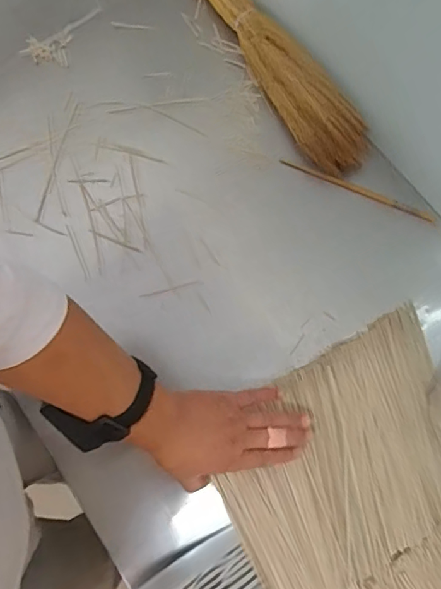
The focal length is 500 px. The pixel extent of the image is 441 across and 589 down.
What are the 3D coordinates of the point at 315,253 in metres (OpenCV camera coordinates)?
(0.133, -0.058, 0.688)

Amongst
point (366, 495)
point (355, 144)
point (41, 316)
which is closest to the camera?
point (41, 316)

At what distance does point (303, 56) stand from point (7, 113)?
447 millimetres

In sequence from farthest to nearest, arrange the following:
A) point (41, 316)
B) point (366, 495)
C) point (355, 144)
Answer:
point (355, 144) → point (366, 495) → point (41, 316)

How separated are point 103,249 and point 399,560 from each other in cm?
52.9

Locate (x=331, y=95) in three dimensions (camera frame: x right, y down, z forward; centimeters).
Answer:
(15.2, -27.2, 66.0)

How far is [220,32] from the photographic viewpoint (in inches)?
30.11

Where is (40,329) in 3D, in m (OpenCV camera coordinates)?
(-0.126, 0.024, 0.355)

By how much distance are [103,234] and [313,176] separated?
0.995 ft

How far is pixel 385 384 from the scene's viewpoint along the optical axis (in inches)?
24.37

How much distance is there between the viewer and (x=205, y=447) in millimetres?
528

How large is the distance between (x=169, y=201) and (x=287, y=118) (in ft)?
0.67

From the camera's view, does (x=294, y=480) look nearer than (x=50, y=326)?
No

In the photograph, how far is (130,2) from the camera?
79.1cm

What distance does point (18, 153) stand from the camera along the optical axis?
0.73m

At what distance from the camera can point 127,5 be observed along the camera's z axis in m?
0.79

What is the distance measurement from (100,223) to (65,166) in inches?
4.31

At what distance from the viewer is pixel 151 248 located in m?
0.68

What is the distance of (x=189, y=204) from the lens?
68.8 centimetres

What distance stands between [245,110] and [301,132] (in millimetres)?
98

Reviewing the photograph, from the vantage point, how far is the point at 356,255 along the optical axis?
0.70m

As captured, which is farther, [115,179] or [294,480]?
[115,179]

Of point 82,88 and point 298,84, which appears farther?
point 82,88
